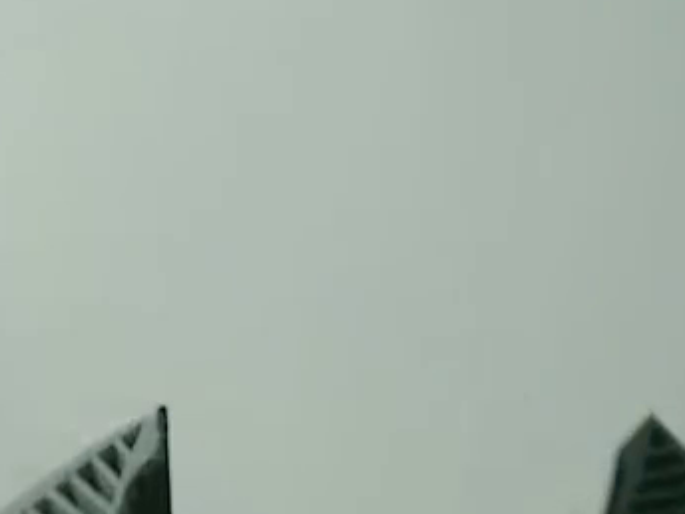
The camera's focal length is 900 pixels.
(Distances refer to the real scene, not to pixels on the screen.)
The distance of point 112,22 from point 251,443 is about 26.7 cm.
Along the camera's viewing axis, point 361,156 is 51.3 cm out.
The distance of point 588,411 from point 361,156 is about 19.9 cm.
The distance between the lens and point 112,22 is 51.0 cm.
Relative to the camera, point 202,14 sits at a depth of 50.4 cm.
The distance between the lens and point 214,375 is 55.4 cm.
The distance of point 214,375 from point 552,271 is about 21.1 cm.
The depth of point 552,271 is 51.8 cm.
